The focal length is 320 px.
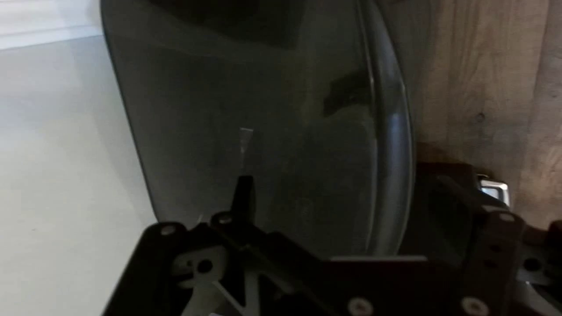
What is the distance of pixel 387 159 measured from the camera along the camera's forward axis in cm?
20.9

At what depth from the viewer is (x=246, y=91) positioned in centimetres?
23.1

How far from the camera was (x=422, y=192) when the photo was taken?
65.1 centimetres

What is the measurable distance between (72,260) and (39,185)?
0.352 feet

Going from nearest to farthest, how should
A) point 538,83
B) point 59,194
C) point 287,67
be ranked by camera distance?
1. point 287,67
2. point 59,194
3. point 538,83

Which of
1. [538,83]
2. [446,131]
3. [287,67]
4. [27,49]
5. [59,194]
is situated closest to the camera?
[287,67]

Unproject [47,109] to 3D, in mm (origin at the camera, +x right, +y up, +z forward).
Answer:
(-263, 54, 360)

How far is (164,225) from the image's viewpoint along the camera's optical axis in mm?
107

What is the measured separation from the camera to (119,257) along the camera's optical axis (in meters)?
0.463

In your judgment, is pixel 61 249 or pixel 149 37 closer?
pixel 149 37

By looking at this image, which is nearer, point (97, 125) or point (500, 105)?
point (97, 125)

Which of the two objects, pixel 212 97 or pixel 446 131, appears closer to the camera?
pixel 212 97

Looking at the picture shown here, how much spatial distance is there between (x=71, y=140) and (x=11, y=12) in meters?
0.141

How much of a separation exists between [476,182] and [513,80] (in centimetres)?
20.6

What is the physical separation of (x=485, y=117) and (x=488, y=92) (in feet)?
0.172

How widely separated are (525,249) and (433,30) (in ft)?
2.064

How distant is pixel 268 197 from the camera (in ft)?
0.861

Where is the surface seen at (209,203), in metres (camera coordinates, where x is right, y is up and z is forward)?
(-0.072, -0.044, 0.317)

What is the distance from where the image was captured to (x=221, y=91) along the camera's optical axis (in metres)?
0.244

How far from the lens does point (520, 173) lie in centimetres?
66.3

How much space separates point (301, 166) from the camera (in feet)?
0.768

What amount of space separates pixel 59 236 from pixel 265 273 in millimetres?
406

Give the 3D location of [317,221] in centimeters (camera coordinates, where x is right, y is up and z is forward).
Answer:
(2.7, -5.0, 25.1)
